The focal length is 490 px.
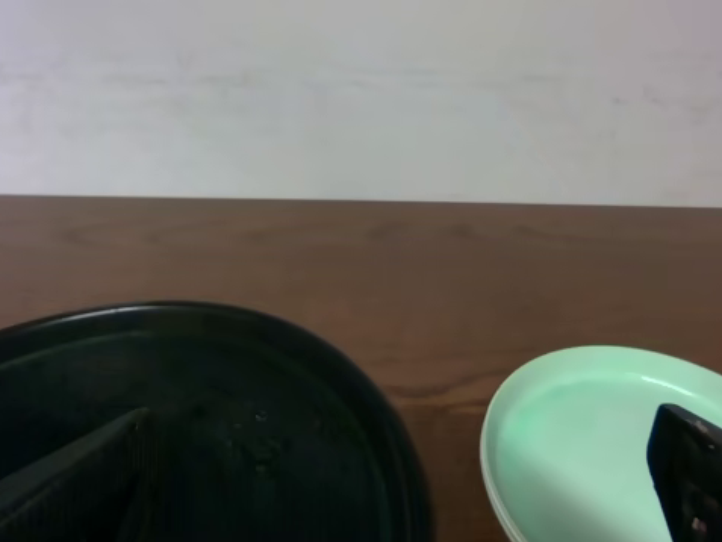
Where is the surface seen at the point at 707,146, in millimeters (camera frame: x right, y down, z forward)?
(422, -152, 563)

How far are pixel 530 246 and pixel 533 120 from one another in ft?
0.509

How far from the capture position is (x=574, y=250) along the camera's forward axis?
0.507m

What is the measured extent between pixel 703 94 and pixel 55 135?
29.50 inches

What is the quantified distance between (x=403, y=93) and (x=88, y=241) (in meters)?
0.367

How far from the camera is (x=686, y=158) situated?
1.875 ft

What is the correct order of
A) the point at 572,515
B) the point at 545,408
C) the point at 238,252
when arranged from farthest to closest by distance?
the point at 238,252 > the point at 545,408 > the point at 572,515

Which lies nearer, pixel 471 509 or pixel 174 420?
pixel 471 509

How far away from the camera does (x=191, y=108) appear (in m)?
0.566

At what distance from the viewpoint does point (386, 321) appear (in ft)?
1.327

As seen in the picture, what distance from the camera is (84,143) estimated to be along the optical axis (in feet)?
1.940

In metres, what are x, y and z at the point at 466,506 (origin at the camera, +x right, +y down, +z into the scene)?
(0.058, 0.128, 0.262)

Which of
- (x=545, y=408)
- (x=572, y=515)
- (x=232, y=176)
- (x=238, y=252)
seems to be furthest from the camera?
(x=232, y=176)

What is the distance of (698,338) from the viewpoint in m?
0.380

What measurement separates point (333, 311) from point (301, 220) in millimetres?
179

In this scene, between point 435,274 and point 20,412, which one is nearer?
point 20,412

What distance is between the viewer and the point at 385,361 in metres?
0.363

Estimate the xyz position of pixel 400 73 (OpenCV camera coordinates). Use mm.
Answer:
(44, -217, 537)

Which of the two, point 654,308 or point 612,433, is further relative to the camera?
point 654,308

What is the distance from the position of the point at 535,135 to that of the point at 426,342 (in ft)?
1.061

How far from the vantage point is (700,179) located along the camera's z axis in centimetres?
58.4

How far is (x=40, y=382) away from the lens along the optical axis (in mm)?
341

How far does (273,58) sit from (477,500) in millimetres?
473
